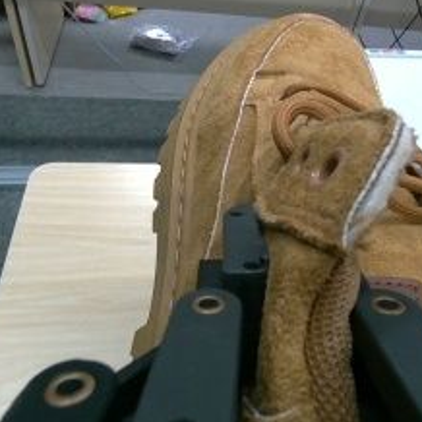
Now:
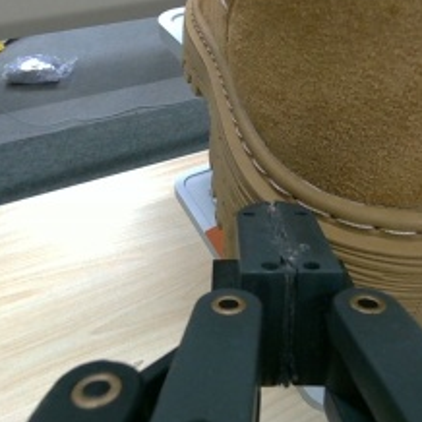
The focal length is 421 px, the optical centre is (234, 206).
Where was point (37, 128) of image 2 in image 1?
[146, 93]
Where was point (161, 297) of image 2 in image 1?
hidden
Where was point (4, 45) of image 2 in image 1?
[137, 9]
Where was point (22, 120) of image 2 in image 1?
[135, 82]
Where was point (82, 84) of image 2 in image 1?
[195, 62]
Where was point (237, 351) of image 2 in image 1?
on the gripper
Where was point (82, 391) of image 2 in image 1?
on the gripper
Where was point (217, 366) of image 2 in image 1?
on the gripper
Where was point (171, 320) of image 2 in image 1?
hidden
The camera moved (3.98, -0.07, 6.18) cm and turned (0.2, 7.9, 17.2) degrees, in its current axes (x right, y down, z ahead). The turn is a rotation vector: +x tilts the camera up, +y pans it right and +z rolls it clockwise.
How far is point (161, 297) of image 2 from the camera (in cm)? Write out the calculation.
Match in image 1: hidden, so can't triangulate
Depth by eye ≈ 33.9 cm
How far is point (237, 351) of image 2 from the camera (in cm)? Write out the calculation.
Match in image 1: it moves with the camera, so can't triangulate
Depth by eye ≈ 6.1 cm
